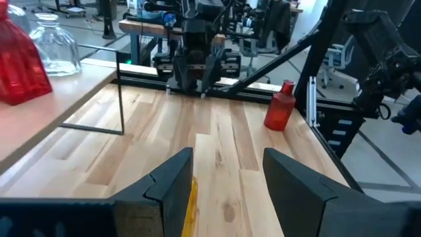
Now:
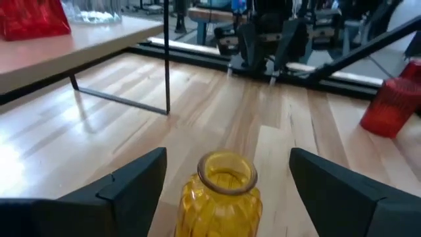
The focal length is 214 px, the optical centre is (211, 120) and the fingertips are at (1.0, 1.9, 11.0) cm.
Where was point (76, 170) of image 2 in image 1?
[59, 190]
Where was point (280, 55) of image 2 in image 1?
[205, 80]
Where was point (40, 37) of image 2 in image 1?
[33, 98]
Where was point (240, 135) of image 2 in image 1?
[182, 143]
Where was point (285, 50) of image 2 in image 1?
[208, 77]
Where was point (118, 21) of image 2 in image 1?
[80, 71]
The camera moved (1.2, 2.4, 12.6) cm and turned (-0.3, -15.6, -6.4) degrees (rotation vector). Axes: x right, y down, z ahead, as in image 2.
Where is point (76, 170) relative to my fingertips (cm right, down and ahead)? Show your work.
In image 1: (59, 190)
Lens distortion: small
With the camera's turn undone = (59, 190) rotated by (0.3, 15.6, 6.4) degrees = (129, 167)
Parallax in x = 129 - 76 = 53 px
Pixels from centre = 129 - 211 = -82 px
Depth = (focal length * move right - pixels from centre * move ahead) / parallax = (214 * 1.2 - (-82) * 12.6) / 53 = (256.8 - (-1033.2)) / 53 = 1290 / 53 = 24.3 cm
Right of the camera ~ -15.6 cm
Down from the camera ~ 5.7 cm
From the fingertips = (right, down, depth) - fingertips = (-15.6, 5.7, 24.3) - (1.0, 1.9, 11.0) = (-16.6, 3.8, 13.3) cm
If I closed now, would that point be between the fingertips? no
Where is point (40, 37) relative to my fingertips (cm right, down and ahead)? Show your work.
In image 1: (33, 98)
Lens distortion: small
With the camera's turn undone = (33, 98) rotated by (0.3, 15.6, 6.4) degrees = (118, 87)
Parallax in x = 118 - 40 = 78 px
Pixels from centre = 118 - 211 = -93 px
Depth = (focal length * move right - pixels from centre * move ahead) / parallax = (214 * 1.2 - (-93) * 12.6) / 78 = (256.8 - (-1171.8)) / 78 = 1428.6 / 78 = 18.3 cm
Right of the camera ~ -14.9 cm
Down from the camera ~ -7.1 cm
From the fingertips = (right, down, depth) - fingertips = (-14.9, -7.1, 18.3) - (1.0, 1.9, 11.0) = (-15.9, -9.0, 7.3) cm
If I closed now, would that point be between the fingertips? no
